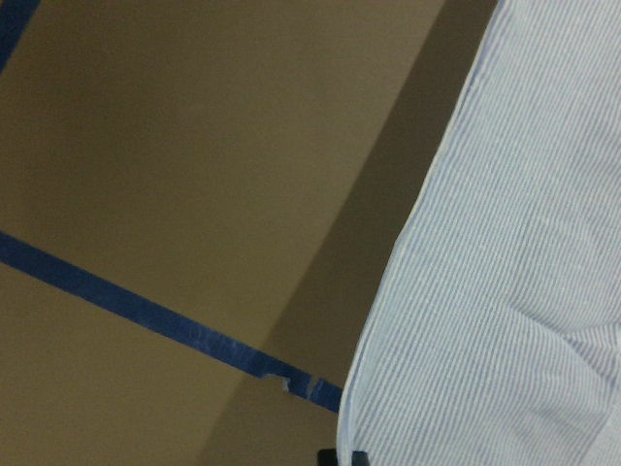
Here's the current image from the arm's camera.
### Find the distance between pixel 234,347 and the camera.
6.9 in

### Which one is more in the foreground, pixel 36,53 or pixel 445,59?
pixel 36,53

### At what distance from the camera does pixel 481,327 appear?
7.6 in

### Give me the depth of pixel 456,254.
7.4 in

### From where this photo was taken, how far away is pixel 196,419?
6.9 in

